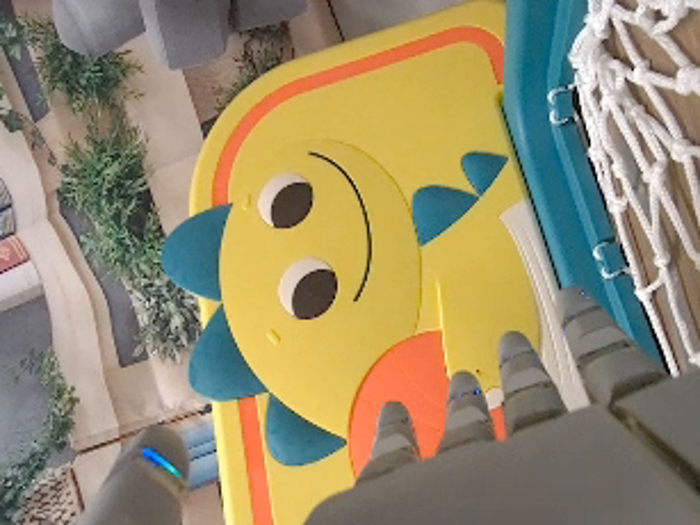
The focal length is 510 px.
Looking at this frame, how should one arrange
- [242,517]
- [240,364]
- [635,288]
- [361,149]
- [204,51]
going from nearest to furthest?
[635,288] → [242,517] → [240,364] → [361,149] → [204,51]

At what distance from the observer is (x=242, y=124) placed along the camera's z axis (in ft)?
1.345

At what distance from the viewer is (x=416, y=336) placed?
32.8cm

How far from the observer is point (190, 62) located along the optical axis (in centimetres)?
61.4

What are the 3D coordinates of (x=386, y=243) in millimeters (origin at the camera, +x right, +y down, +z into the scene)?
(27, -11, 353)

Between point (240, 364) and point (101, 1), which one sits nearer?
point (240, 364)

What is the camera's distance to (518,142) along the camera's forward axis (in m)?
0.337

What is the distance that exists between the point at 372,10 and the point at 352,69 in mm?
269

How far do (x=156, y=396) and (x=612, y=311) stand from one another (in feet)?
1.748

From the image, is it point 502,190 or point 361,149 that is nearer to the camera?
point 502,190

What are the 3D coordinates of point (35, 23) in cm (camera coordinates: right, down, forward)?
(-36.4, -25.1, 64.2)

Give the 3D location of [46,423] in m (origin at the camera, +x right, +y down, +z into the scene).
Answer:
(-0.364, 0.181, 0.620)

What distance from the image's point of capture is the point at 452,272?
0.334 metres

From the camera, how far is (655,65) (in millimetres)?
222

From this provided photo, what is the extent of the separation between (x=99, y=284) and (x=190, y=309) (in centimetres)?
12.8

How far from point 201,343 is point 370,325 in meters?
0.119

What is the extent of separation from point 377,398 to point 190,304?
0.360 meters

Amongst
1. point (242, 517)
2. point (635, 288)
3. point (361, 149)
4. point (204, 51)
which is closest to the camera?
point (635, 288)

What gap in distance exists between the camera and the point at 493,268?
1.073ft

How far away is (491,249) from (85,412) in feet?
1.756

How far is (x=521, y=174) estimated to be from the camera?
1.122ft

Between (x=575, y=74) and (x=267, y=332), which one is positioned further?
(x=267, y=332)

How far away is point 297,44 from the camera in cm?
61.1
